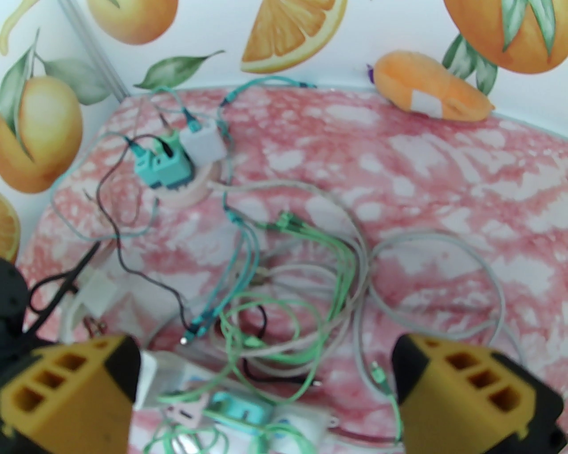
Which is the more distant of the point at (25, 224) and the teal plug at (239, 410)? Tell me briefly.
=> The point at (25, 224).
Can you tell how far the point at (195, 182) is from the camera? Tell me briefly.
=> Approximately 38.4 centimetres.
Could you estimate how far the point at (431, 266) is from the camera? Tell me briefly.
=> Somewhere near 27.1 centimetres.
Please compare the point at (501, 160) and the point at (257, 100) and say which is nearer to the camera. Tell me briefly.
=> Going with the point at (501, 160).
